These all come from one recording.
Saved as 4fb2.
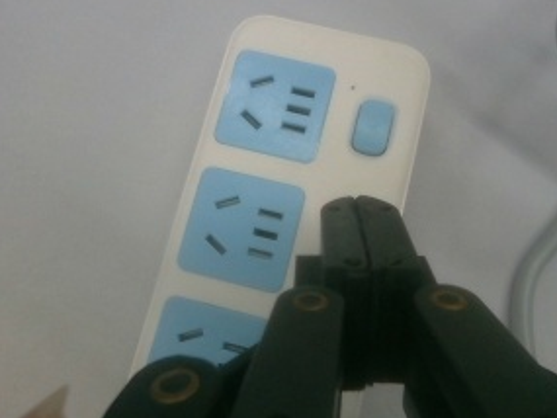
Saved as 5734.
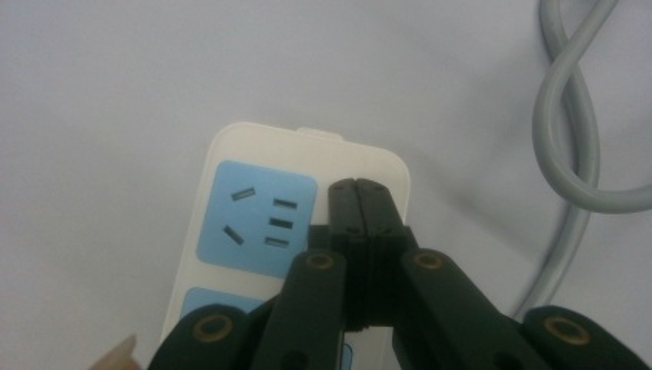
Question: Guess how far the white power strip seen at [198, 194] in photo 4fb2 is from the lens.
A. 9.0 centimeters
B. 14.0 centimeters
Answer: B. 14.0 centimeters

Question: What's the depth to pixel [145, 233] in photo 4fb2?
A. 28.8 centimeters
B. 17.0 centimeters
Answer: B. 17.0 centimeters

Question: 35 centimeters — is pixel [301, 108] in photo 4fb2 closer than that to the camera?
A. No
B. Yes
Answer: B. Yes

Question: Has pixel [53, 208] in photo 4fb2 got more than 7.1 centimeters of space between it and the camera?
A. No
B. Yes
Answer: B. Yes

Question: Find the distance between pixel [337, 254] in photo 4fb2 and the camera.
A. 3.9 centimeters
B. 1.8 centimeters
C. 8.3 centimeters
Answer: C. 8.3 centimeters

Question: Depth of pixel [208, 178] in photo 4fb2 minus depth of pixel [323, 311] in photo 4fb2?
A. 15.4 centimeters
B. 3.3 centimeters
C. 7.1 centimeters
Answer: C. 7.1 centimeters

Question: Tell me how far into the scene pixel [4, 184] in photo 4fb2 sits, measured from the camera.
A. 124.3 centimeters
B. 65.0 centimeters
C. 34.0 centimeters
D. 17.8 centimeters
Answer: D. 17.8 centimeters

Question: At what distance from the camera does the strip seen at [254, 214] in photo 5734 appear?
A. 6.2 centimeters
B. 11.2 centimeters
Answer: B. 11.2 centimeters

